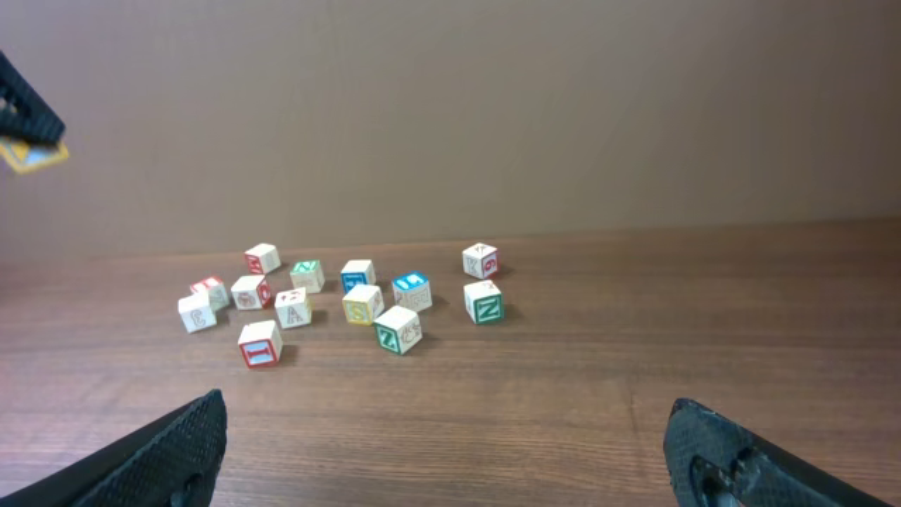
the green-faced cube located at x=483, y=295 depth value (centimeters) ... 44
the green-faced cube located at x=483, y=295 horizontal side vs hand ... right
required lateral move for the pale wooden cube located at x=480, y=255 ... right
the pale wooden cube located at x=480, y=255 approach depth from the jaw tips (centimeters) ... 40
